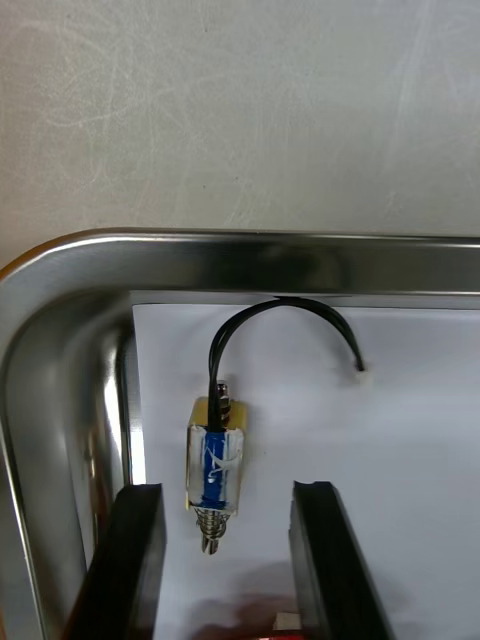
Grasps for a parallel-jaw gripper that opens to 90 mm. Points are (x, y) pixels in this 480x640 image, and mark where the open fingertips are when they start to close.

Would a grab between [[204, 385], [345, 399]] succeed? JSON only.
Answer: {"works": false, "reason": "slips"}

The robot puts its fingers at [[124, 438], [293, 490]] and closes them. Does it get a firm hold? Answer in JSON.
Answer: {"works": true}

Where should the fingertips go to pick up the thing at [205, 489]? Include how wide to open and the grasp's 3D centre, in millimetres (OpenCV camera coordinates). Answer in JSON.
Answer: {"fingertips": [[149, 450], [278, 458]], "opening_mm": 39, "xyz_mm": [-5, 44, 118]}

